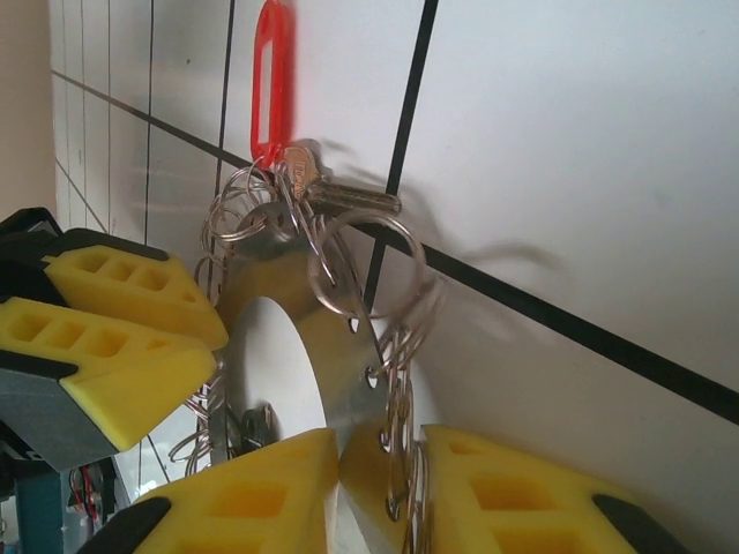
| point <144, 434> camera depth | 14.2 cm |
| point <710, 439> compared to point <109, 498>, nearer | point <710, 439> |
| range to point <522, 466> | 7.2 cm |
| closest to lens, point <538, 466> or point <156, 76> | point <538, 466> |
| measured distance point <522, 466> to point <109, 498> | 48.7 cm |
| straight-line distance point <144, 434> to point <475, 104> | 13.4 cm |
